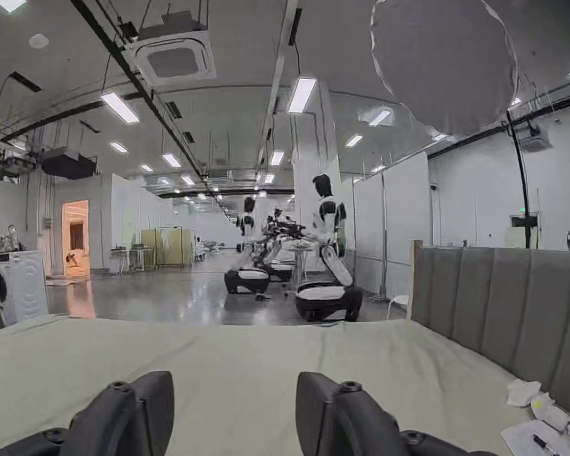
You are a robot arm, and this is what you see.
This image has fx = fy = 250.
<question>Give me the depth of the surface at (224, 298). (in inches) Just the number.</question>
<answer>144.3</answer>
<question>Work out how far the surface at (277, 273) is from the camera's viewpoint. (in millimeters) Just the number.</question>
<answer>4791</answer>
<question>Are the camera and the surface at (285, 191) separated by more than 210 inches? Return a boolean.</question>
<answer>True</answer>
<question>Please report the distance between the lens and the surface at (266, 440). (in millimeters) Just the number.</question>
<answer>334</answer>
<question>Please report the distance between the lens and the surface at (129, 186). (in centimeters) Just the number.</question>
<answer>690.2</answer>
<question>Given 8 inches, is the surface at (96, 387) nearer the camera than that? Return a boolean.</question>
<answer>False</answer>
